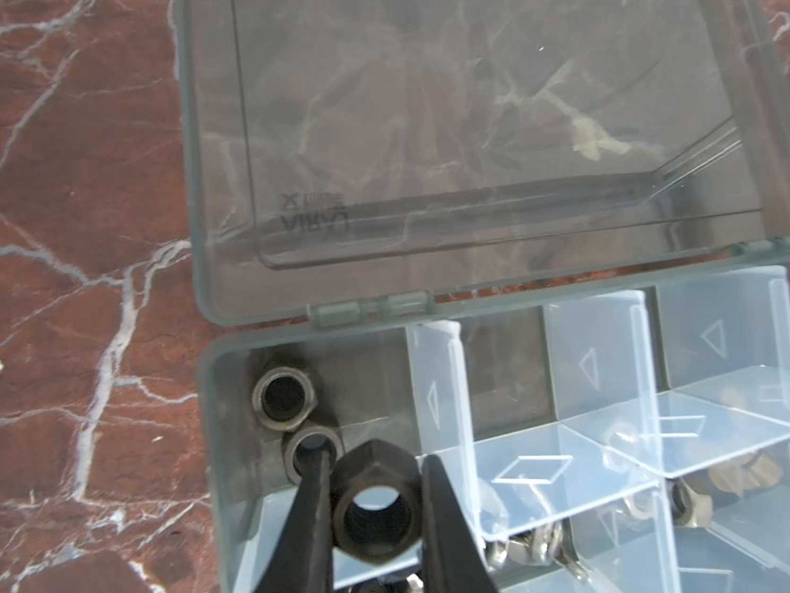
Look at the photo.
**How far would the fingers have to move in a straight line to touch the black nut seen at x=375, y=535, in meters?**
I'd put it at 0.012 meters.

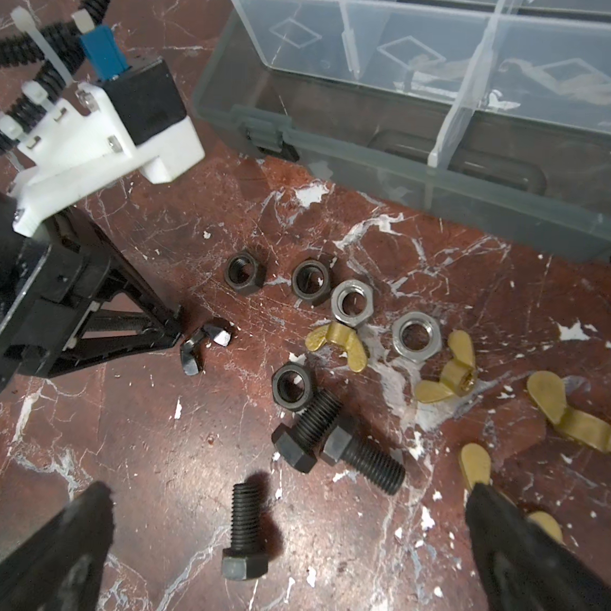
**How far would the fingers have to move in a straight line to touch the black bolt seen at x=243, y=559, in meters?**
I'd put it at 0.115 meters.

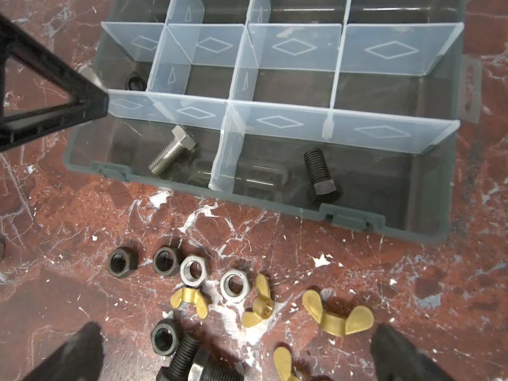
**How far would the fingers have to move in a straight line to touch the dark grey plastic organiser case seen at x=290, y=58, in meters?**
I'd put it at 0.218 meters.

